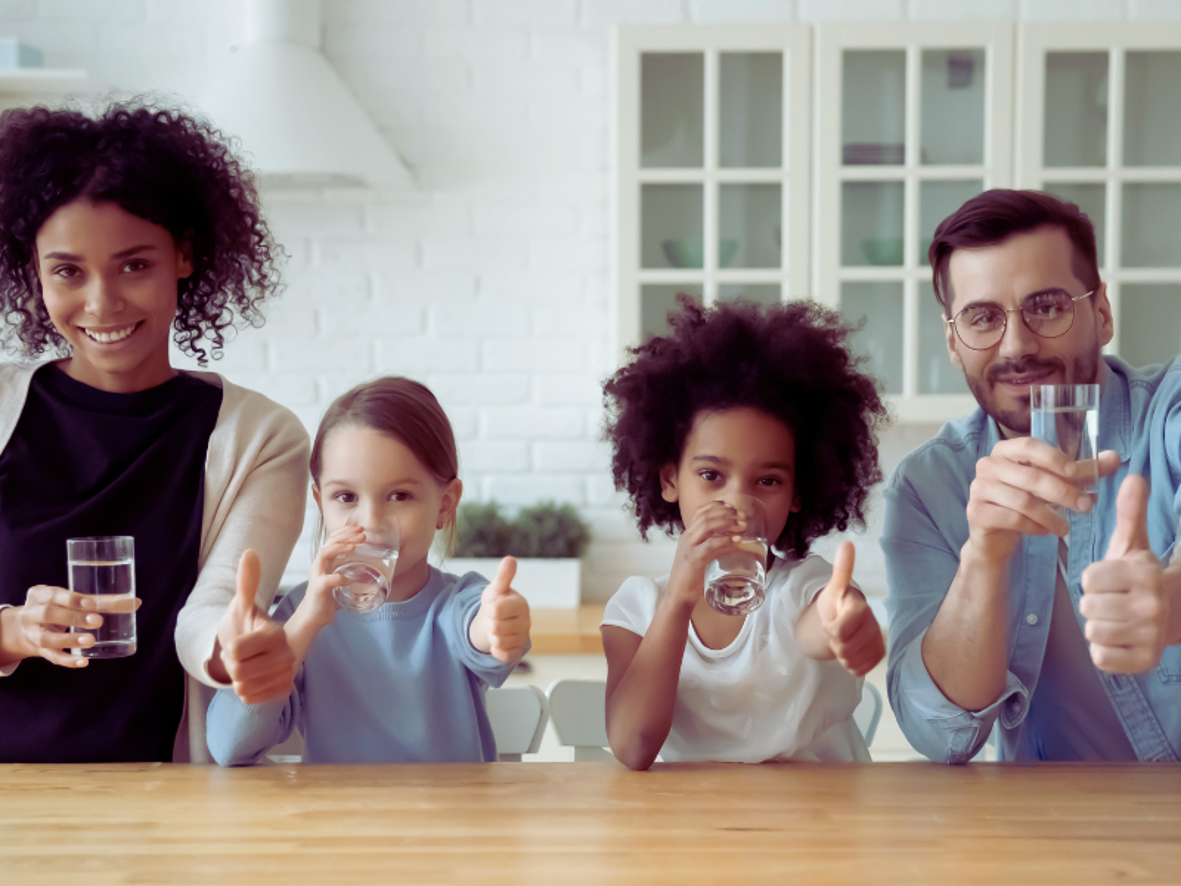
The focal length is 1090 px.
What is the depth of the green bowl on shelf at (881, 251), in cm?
302.1
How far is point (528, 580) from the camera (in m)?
3.002
